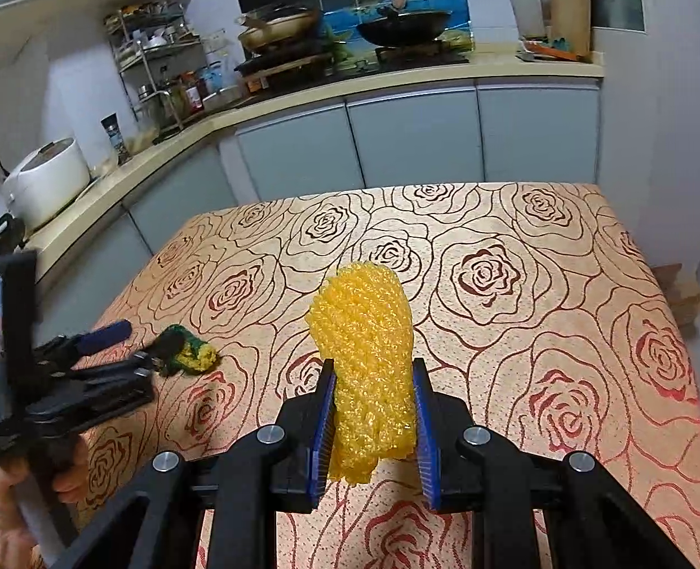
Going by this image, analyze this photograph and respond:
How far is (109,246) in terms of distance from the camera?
0.608m

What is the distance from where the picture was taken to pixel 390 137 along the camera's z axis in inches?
35.74

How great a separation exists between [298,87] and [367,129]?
27.3cm

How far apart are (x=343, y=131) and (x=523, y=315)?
83.4 cm

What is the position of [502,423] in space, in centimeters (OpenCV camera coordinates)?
(9.0, 8.3, 18.1)

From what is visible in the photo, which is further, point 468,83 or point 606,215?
point 468,83

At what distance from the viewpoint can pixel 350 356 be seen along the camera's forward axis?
0.392 ft

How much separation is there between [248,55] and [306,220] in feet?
4.075

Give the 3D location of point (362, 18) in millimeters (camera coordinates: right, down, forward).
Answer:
(28, -1071, 1100)

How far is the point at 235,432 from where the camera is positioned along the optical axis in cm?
22.3

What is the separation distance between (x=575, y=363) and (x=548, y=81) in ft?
2.885

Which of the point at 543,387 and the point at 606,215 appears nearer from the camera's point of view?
the point at 543,387

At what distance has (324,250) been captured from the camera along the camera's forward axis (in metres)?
0.374

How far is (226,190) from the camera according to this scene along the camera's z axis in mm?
1062

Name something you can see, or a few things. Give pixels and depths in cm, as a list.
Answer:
- counter bottles (190, 90): 111.8 cm

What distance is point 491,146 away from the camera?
2.841 feet

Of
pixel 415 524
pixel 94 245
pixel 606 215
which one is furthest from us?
pixel 94 245

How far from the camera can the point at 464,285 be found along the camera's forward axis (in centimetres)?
27.9
